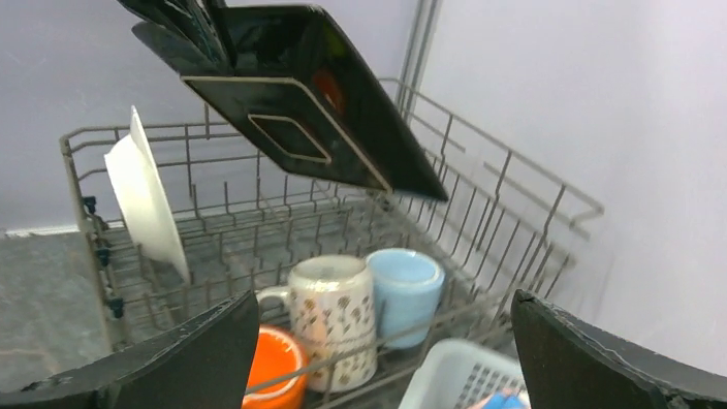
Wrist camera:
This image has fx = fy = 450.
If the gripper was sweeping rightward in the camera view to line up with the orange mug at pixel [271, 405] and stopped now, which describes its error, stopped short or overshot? overshot
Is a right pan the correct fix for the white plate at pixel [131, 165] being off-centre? no
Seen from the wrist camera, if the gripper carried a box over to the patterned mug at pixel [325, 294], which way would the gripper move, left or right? left
